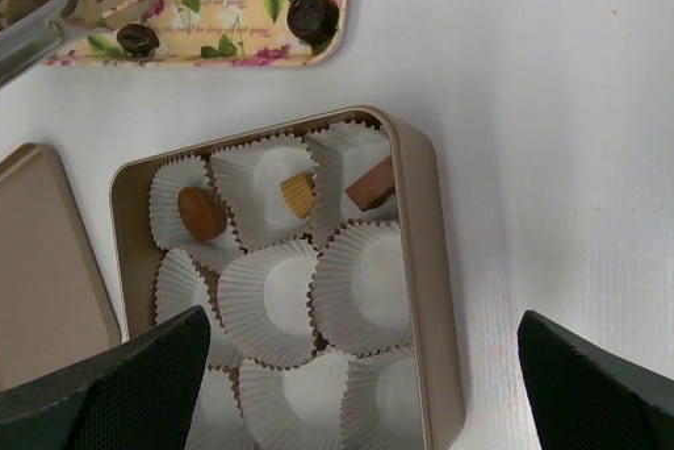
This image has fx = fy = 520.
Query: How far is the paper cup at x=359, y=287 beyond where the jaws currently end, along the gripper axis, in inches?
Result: 3.9 inches
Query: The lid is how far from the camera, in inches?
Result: 16.9 inches
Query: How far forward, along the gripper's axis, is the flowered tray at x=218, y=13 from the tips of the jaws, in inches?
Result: 9.7 inches
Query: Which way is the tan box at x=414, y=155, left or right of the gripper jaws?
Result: right
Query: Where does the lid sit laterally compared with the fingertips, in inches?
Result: 11.2 inches left
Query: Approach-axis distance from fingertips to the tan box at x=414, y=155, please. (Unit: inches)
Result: 4.5 inches
